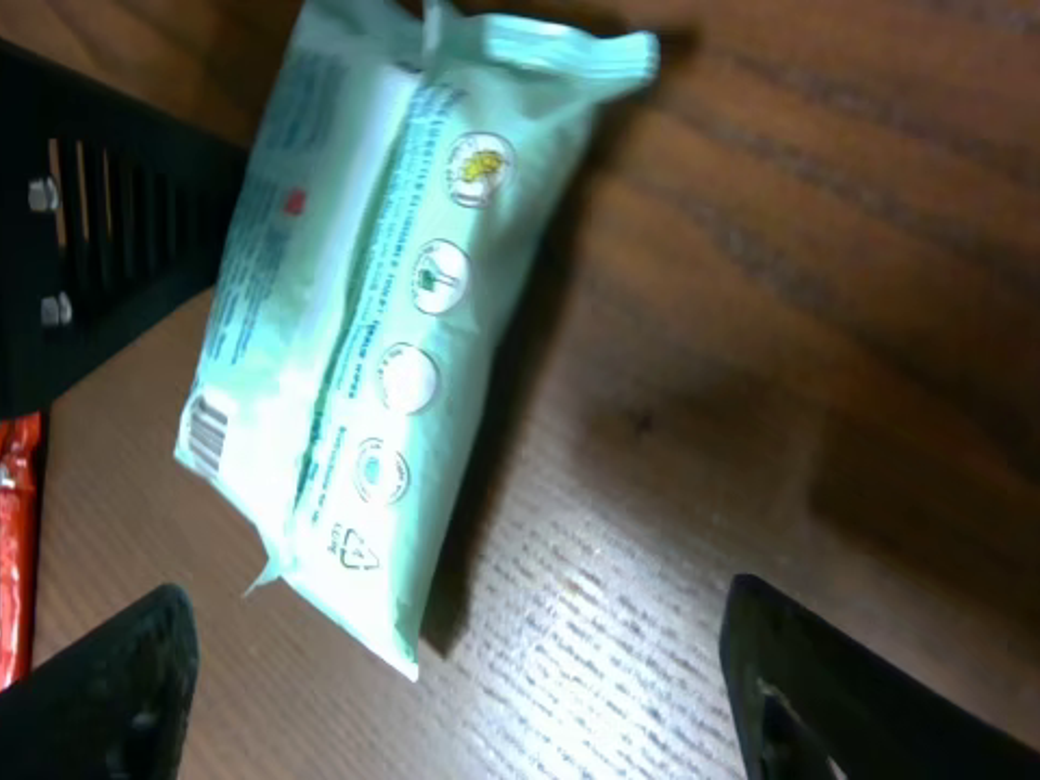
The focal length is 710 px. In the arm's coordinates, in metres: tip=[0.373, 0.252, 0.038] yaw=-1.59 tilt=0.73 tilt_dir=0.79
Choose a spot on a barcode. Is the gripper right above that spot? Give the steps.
Barcode: pixel (204, 419)
Going straight down, the gripper lands at: (578, 580)
Offset right in the image: about -0.074 m
Offset up in the image: about 0.030 m
Image right, in the arm's axes = (cos(yaw), sin(yaw)) = (cos(-1.59), sin(-1.59)) = (-0.019, -1.000)
Image up, in the arm's axes = (-sin(yaw), cos(yaw)) = (1.000, -0.019)
Move = offset right * image right + offset up * image up = -0.074 * (-0.019, -1.000) + 0.030 * (1.000, -0.019) = (0.031, 0.073) m
New position = tip + move = (0.373, 0.252) + (0.031, 0.073) = (0.404, 0.325) m
Distance to move = sqrt(0.031^2 + 0.073^2) = 0.079 m
Lined up (within 0.02 m)? 0.079 >= 0.02, so no
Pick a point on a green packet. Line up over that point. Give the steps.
Green packet: pixel (425, 128)
Going straight down, the gripper lands at: (578, 580)
Offset right in the image: about -0.017 m
Offset up in the image: about 0.081 m
Image right, in the arm's axes = (cos(yaw), sin(yaw)) = (cos(-1.59), sin(-1.59)) = (-0.019, -1.000)
Image up, in the arm's axes = (-sin(yaw), cos(yaw)) = (1.000, -0.019)
Move = offset right * image right + offset up * image up = -0.017 * (-0.019, -1.000) + 0.081 * (1.000, -0.019) = (0.081, 0.015) m
New position = tip + move = (0.373, 0.252) + (0.081, 0.015) = (0.454, 0.267) m
Distance to move = sqrt(0.081^2 + 0.015^2) = 0.082 m
Lined up already (within 0.02 m)? 0.082 >= 0.02, so no
